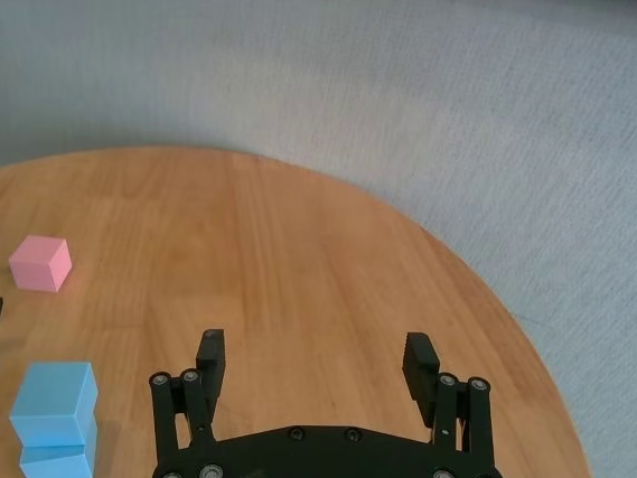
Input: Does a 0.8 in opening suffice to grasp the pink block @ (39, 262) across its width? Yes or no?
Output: no
